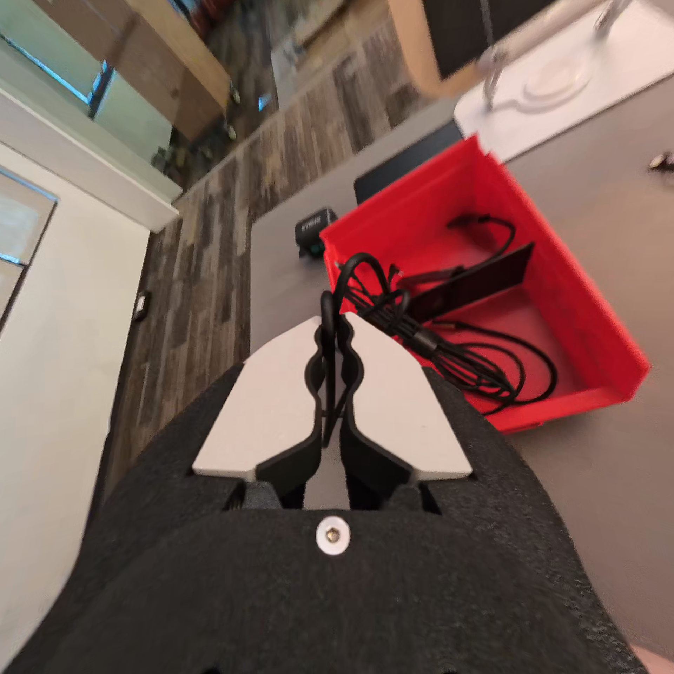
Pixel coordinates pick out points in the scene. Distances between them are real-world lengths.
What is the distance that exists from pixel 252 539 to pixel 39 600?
8.904ft

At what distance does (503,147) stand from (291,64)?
10.405 ft

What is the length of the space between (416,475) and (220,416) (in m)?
0.051

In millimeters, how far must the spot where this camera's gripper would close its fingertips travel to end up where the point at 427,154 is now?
465

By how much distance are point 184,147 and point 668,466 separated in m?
4.373

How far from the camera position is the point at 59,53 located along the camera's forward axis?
113.34 inches

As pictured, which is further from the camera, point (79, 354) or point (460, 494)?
point (79, 354)

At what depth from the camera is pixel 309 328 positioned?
0.115 meters

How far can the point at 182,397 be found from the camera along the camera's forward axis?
73.23 inches

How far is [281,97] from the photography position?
247.8cm

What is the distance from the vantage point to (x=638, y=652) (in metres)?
0.209

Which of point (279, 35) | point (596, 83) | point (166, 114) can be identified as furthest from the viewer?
point (279, 35)

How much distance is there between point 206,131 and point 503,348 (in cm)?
343.1

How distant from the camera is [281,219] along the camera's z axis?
62.5 centimetres

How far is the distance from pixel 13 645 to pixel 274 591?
2729 millimetres

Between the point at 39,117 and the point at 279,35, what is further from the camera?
the point at 279,35

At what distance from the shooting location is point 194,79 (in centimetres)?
230.4

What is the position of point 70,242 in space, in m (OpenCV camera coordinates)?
(-2.206, -0.781, 2.342)

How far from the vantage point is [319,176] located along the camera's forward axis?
182.5 centimetres

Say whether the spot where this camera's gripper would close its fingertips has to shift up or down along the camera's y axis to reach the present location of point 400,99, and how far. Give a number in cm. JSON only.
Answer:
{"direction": "up", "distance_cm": 137.2}

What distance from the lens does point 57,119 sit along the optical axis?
7.642ft

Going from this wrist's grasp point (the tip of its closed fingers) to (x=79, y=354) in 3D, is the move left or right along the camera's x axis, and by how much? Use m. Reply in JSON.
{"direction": "left", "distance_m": 1.952}

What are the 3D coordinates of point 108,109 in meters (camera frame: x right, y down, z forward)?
(-2.478, -2.471, 3.074)

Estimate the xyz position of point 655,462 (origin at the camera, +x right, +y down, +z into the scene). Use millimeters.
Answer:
(270, 106, 239)

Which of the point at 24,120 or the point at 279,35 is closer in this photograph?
the point at 24,120

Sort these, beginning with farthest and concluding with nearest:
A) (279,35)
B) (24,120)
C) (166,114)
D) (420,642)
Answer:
(279,35) → (166,114) → (24,120) → (420,642)

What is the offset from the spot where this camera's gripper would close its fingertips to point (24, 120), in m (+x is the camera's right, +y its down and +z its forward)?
(-2.271, -1.565, 1.909)
